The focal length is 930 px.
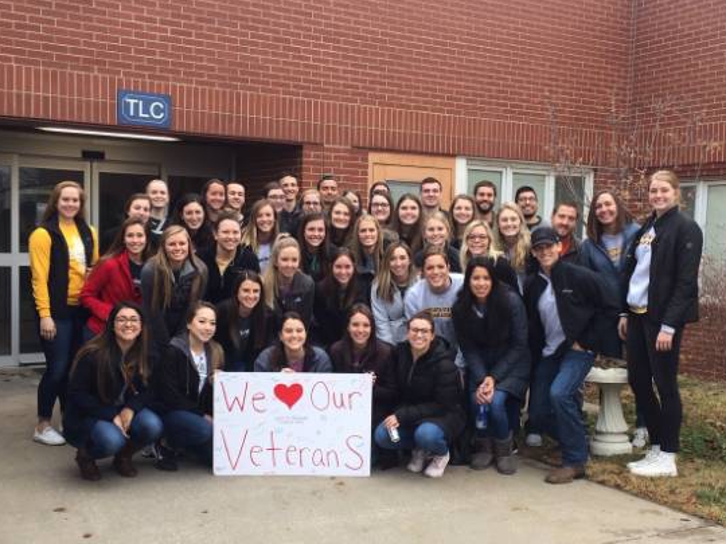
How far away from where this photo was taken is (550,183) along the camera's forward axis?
448 inches

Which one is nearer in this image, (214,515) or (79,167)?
(214,515)

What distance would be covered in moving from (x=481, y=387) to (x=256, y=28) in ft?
15.7

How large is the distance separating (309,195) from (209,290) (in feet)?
4.55

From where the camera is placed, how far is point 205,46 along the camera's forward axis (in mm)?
9078

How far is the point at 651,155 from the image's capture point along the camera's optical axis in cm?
1138

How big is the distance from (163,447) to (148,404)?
1.45ft

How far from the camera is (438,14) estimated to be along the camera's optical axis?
10373 millimetres

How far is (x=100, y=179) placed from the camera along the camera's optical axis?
10728mm

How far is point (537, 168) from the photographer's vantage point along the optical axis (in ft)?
36.9

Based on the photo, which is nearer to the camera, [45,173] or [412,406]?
[412,406]

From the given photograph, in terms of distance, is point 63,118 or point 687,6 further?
point 687,6

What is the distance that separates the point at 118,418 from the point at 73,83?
12.6 ft

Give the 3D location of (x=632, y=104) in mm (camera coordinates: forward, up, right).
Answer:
(11837, 2127, 3417)

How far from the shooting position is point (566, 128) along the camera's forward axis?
1130cm

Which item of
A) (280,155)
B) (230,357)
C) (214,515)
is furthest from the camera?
(280,155)

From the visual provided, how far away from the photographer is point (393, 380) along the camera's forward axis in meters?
6.31

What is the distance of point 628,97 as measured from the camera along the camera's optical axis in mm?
11849

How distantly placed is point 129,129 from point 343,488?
4.53 m

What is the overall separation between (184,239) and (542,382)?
2.71m

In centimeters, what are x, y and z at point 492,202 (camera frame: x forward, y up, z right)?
(782, 58, 109)

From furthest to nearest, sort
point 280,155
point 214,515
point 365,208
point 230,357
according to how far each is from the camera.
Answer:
point 280,155 → point 365,208 → point 230,357 → point 214,515

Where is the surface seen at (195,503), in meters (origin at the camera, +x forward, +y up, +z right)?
(5.53, -1.38, -1.00)
